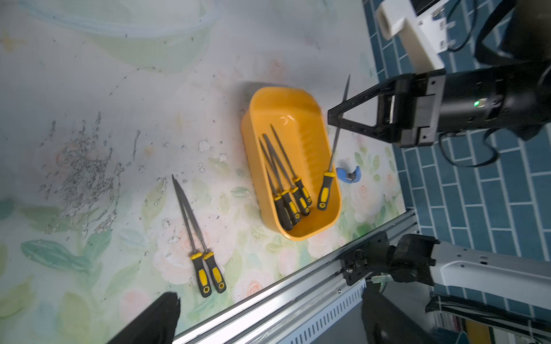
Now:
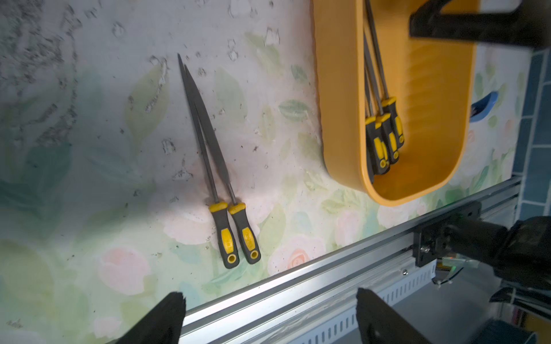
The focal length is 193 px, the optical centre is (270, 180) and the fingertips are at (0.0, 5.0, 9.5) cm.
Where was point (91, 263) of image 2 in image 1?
[115, 303]
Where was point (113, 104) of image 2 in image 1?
[136, 205]
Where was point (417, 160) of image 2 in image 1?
[321, 211]
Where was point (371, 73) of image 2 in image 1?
[280, 166]
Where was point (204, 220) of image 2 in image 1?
[187, 266]
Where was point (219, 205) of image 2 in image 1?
[196, 255]
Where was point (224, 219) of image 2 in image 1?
[200, 264]
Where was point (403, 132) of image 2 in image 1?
[310, 195]
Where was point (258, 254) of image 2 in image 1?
[224, 285]
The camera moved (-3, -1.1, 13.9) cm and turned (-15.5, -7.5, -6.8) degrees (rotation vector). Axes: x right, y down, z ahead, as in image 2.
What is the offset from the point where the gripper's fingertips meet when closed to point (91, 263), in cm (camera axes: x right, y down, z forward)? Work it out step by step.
Match in image 1: (115, 303)
Lens distortion: small
With the camera's turn undone = (115, 303) rotated by (15.5, 7.5, 6.8) degrees = (158, 219)
Disparity in x = 158 − 91 = 67 px
Pixels from centre = 158 − 270 = -112 px
Depth = (focal length × move right − pixels from centre × move ahead) / disparity = (193 × (-3) − (-112) × 13.9) / 67 = (-579 − (-1556.8)) / 67 = 977.8 / 67 = 14.6 cm
Right of the camera ≈ -13.6 cm
Down from the camera ≈ 5.9 cm
From the fingertips = (right, down, depth) − fingertips = (-13.6, 5.9, 14.6) − (0.0, 5.0, 9.5) = (-13.6, 0.9, 5.1) cm
Between the fingers? no
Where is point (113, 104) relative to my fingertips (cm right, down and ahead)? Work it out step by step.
Match in image 1: (136, 205)
Lens distortion: small
With the camera's turn undone = (136, 205) rotated by (15.5, 7.5, 6.8) degrees = (170, 139)
Disparity in x = 170 − 113 = 57 px
Pixels from centre = 170 − 270 = -100 px
Depth = (focal length × move right − pixels from centre × move ahead) / disparity = (193 × (-3) − (-100) × 13.9) / 57 = (-579 − (-1390)) / 57 = 811 / 57 = 14.2 cm
Right of the camera ≈ -11.5 cm
Down from the camera ≈ -5.3 cm
From the fingertips = (right, down, depth) − fingertips = (-11.5, -5.3, 14.2) − (0.0, 5.0, 9.5) = (-11.5, -10.3, 4.7) cm
Between the fingers? no
